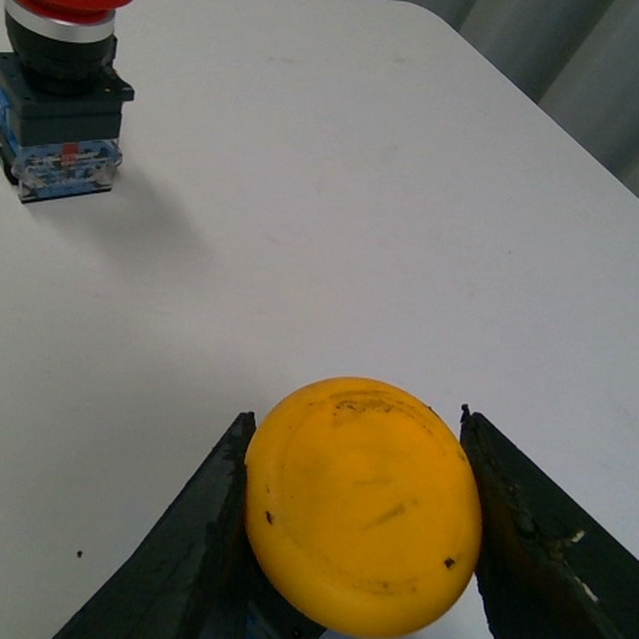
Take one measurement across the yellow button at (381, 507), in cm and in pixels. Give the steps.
Actual size ≈ 3.4 cm
Edges: (245, 510), (479, 505)
Size in the image = √((479 - 245)² + (510 - 505)²) = 234 px
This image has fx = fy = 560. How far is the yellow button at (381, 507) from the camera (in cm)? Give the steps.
Distance = focal length · actual size / size in the image = 560 · 3.4 / 234 = 8.1 cm
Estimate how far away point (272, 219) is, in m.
0.237
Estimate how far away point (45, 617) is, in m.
0.125
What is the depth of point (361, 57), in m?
0.371
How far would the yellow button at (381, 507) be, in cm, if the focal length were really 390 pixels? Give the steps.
Distance = focal length · actual size / size in the image = 390 · 3.4 / 234 = 5.7 cm
